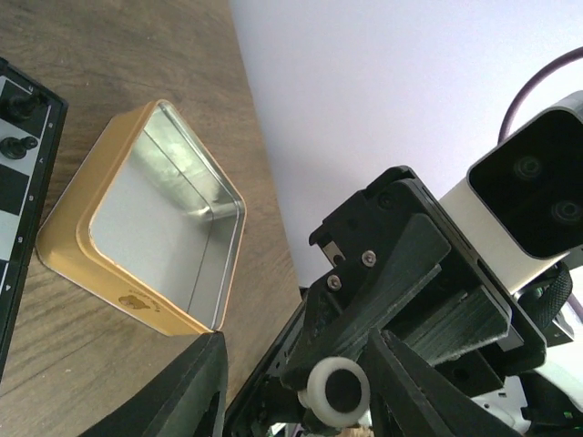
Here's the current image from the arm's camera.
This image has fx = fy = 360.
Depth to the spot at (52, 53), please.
30.8 cm

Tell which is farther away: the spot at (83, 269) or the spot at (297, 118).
the spot at (297, 118)

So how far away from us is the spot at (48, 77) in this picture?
30.1 cm

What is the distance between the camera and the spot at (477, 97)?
62.9 cm

